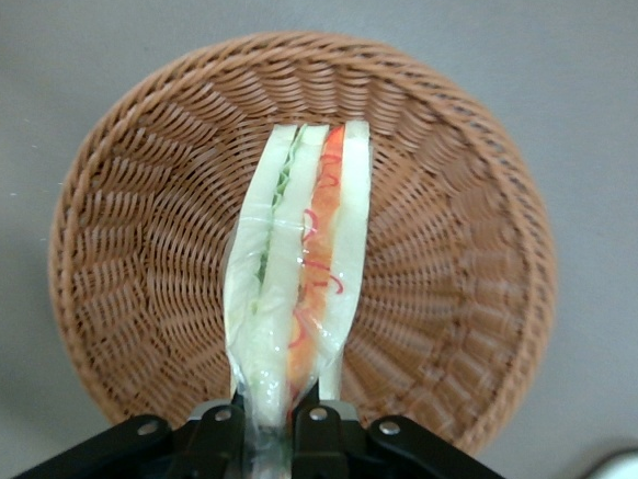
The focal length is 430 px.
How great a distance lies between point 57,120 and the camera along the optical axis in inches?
11.15

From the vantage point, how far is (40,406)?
13.05 inches

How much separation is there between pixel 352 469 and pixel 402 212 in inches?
7.40

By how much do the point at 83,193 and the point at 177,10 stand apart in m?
0.129

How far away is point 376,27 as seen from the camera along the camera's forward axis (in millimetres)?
264

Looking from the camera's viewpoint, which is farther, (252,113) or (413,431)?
(252,113)

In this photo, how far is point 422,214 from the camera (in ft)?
0.893

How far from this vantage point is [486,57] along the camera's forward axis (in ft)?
0.869

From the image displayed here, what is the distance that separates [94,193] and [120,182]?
0.016 metres

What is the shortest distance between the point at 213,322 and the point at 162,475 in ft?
0.643

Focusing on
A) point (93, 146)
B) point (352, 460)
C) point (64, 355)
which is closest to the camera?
point (352, 460)

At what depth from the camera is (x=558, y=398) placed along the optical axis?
0.312 m

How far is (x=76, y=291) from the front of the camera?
0.256m

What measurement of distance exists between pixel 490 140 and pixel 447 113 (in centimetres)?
2.7

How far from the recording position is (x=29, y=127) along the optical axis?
28.5 cm

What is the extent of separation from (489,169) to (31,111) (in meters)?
0.293

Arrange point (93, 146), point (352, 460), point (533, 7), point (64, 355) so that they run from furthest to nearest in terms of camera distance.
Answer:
point (64, 355), point (533, 7), point (93, 146), point (352, 460)

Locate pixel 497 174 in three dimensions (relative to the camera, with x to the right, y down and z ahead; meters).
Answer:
(0.092, -0.033, 0.221)

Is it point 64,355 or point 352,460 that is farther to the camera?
point 64,355

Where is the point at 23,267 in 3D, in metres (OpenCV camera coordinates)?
(-0.216, 0.021, 0.307)

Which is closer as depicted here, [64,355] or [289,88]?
[289,88]

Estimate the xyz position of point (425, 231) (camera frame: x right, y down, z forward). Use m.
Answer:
(0.069, -0.005, 0.274)

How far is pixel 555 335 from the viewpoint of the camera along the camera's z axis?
30.1 cm
